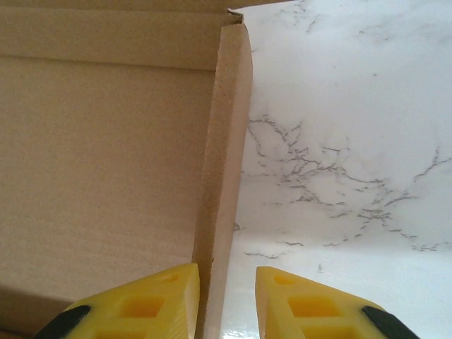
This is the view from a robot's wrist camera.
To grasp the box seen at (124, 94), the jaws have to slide left.
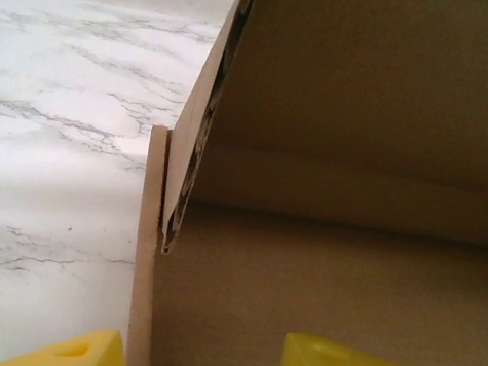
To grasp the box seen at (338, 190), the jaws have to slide right.
